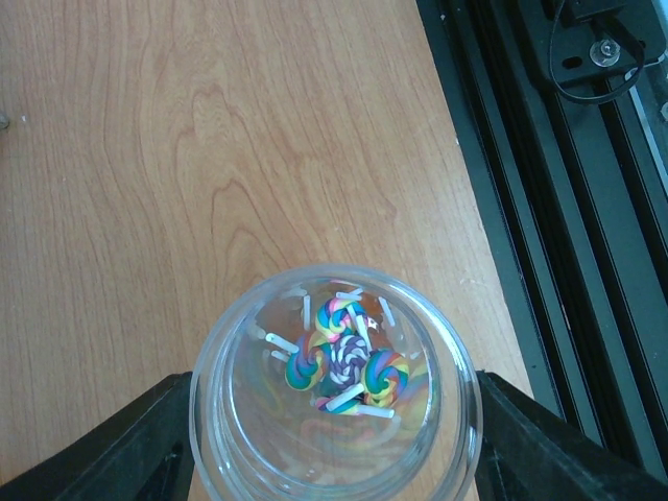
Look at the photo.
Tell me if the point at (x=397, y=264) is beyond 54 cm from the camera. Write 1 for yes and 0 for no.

0

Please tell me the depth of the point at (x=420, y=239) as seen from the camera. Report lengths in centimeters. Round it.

23 cm from the camera.

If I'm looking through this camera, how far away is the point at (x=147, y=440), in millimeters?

It's about 71 mm away.

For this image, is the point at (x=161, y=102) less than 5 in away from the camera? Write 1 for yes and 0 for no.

0

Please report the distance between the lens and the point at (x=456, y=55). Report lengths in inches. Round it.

About 10 in.

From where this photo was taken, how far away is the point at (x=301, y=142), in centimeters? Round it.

The point at (x=301, y=142) sits about 24 cm away.

